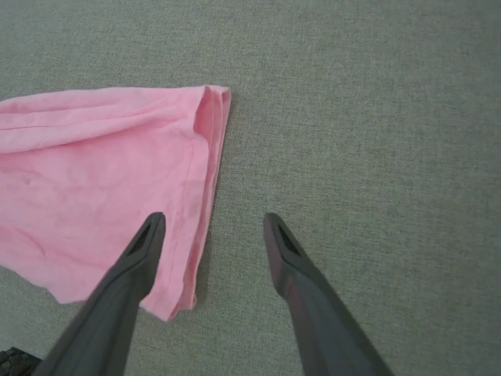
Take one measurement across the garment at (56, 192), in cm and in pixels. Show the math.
True size ≈ 16.8 cm
Opposite edges: (56, 92), (56, 300)
Size in the image = 300 − 92 = 208 px
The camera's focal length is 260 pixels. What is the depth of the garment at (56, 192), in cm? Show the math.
Depth = focal length × true size / size in the image = 260 × 16.8 / 208 = 21.0 cm
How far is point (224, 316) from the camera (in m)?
0.173
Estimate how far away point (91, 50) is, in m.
0.243
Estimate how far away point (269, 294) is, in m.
0.168
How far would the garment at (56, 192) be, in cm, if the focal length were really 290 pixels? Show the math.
Depth = focal length × true size / size in the image = 290 × 16.8 / 208 = 23.4 cm
